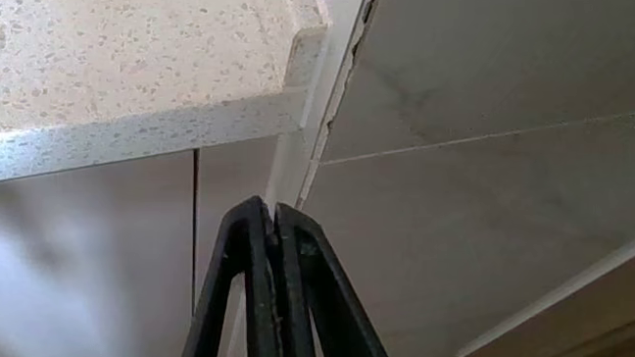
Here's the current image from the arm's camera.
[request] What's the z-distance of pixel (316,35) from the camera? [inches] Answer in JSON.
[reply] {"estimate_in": 12.4}
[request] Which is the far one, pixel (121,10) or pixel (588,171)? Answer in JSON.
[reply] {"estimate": "pixel (588,171)"}
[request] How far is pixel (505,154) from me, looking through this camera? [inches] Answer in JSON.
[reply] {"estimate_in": 18.3}
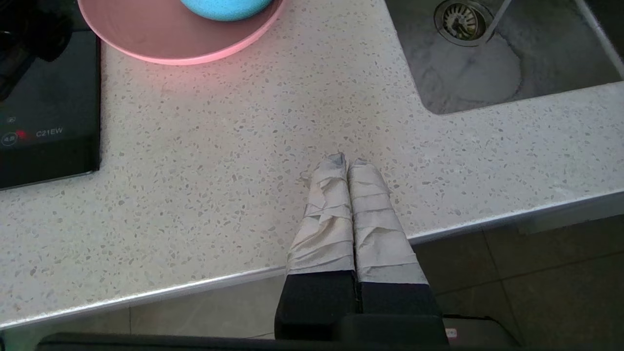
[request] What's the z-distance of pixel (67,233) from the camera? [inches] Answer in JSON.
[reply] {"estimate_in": 10.1}
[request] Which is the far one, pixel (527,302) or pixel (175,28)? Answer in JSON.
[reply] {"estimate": "pixel (527,302)"}
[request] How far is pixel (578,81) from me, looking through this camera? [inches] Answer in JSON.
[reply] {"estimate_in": 12.1}
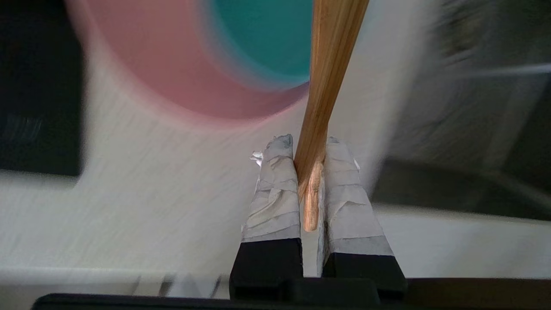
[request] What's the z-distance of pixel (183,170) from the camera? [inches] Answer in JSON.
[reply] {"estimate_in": 10.3}
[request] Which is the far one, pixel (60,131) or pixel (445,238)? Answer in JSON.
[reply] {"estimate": "pixel (445,238)"}
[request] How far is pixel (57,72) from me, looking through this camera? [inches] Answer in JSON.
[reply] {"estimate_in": 8.2}
